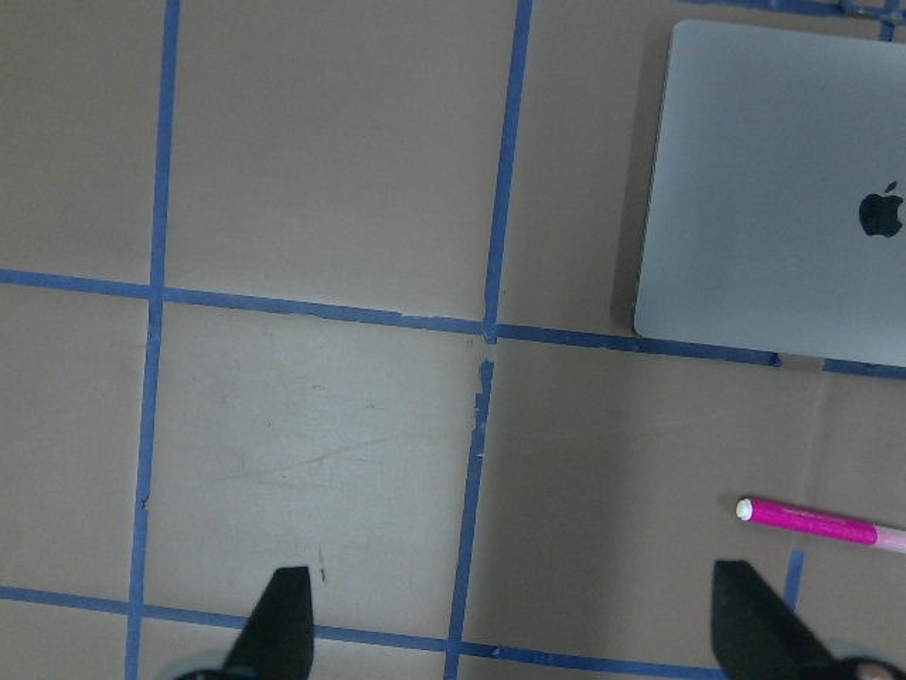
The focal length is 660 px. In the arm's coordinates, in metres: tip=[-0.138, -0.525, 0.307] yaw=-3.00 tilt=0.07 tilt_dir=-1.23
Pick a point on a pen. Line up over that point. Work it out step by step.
Pen: at (782, 516)
Going straight down, the gripper lands at: (484, 403)
Offset right in the image ≈ 0.209 m
Offset up in the image ≈ -0.083 m
Image right, in the arm's axes = (cos(yaw), sin(yaw)) = (cos(-3.00), sin(-3.00)) = (-0.990, -0.141)
Image up, in the arm's axes = (-sin(yaw), cos(yaw)) = (0.141, -0.990)
Move = offset right × image right + offset up × image up = 0.209 × (-0.990, -0.141) + (-0.083) × (0.141, -0.990) = (-0.219, 0.053) m
New position = tip + move = (-0.138, -0.525) + (-0.219, 0.053) = (-0.357, -0.472) m
Distance to move = √((-0.219)² + 0.053²) = 0.225 m
Lined up to begin with (within 0.02 m)? 0.225 ≥ 0.02, so no
